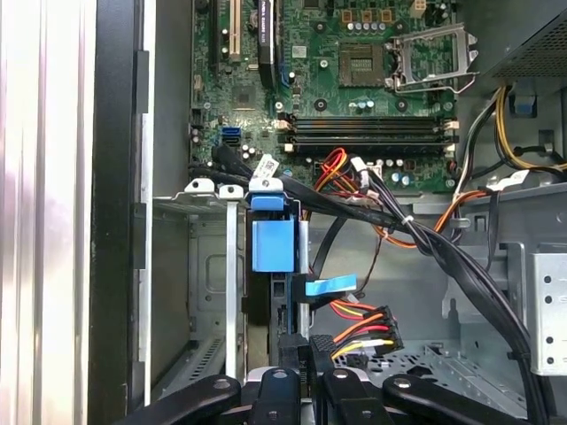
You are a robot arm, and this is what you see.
> I need to know which is nearer the camera, the point at <80, 178> or the point at <448, 248>.
1. the point at <448, 248>
2. the point at <80, 178>
1
> what depth is the point at <541, 125> at
1. 1012 mm
2. 580 mm
3. 333 mm
3
> How far off is the point at <338, 226> from the point at <429, 119>?
1. 132 mm
2. 221 mm
1
> What's the camera depth reading for the point at <353, 124>?
1. 316 mm
2. 1491 mm
3. 530 mm
4. 889 mm
1
> What is the depth value of the point at <338, 226>?
1. 465 mm
2. 186 mm
3. 117 mm
4. 294 mm
4
